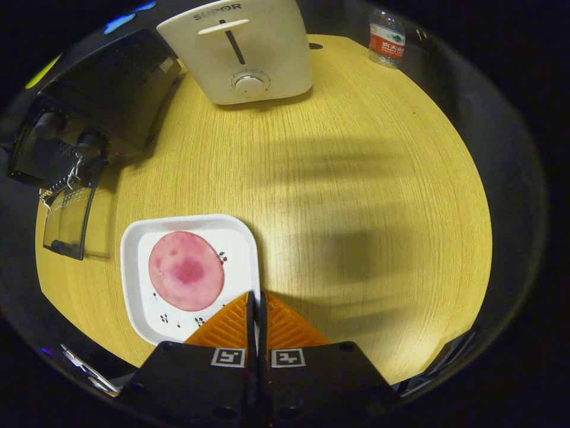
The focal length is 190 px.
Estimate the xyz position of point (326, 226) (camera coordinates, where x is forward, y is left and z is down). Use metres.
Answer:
(0.152, -0.034, 0.011)

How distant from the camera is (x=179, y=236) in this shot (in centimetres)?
15.6

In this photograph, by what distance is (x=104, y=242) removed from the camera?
163mm

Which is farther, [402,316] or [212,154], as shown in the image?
[212,154]

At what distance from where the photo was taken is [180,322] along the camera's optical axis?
0.450ft

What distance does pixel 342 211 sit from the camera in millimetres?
153

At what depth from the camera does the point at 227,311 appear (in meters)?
0.108

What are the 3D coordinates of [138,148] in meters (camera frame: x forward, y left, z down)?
(0.176, 0.185, -0.100)

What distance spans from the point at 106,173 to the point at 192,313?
0.277 m

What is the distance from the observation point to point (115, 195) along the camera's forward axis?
0.180 metres

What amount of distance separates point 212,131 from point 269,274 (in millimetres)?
183

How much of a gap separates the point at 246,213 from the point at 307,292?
0.296ft

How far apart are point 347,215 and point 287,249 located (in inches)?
2.29

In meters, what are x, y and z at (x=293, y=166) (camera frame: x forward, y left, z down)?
(0.166, -0.008, -0.049)

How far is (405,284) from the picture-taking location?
0.134 m

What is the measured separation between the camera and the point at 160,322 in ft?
0.447

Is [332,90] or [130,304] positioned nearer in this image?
[130,304]

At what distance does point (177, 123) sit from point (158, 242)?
0.604 ft

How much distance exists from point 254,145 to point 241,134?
0.025 metres

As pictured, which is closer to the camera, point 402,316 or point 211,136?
point 402,316

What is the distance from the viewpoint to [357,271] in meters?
0.142
